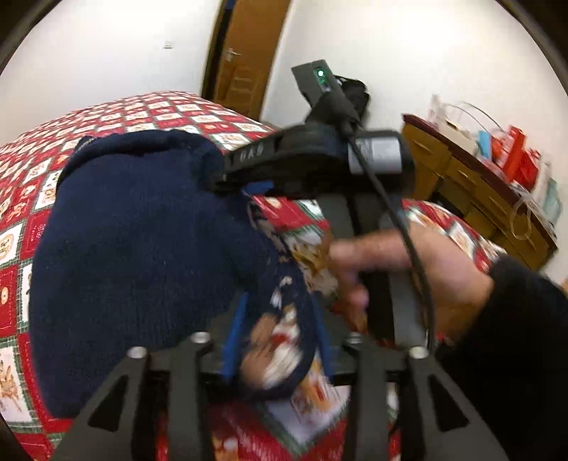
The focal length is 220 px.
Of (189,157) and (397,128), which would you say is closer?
(189,157)

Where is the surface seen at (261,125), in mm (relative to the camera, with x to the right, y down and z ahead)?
(-49, -357, 598)

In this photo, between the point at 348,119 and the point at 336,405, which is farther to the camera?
the point at 336,405

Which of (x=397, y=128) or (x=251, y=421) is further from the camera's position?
(x=397, y=128)

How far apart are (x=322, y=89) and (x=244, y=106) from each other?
7.391 feet

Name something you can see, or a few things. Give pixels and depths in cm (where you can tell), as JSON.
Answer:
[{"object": "brown wooden sideboard", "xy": [479, 199]}, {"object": "brown wooden door", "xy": [245, 57], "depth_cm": 163.1}, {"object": "navy knitted garment", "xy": [142, 255], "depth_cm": 12.7}]

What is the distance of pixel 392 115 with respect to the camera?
1.352m

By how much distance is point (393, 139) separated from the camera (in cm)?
9.5

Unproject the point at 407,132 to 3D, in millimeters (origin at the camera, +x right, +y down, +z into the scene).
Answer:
(712, -603, 928)

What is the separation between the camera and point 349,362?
6.8 cm

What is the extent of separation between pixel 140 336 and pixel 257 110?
267.0 cm

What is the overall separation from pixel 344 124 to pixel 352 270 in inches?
3.49

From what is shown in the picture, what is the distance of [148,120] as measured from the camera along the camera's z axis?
487 mm

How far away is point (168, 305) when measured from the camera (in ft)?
0.394

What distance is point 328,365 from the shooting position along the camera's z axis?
0.068 meters

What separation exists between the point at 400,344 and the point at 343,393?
0.241 ft

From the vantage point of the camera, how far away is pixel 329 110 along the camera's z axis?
0.116m

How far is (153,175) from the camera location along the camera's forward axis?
0.580 ft
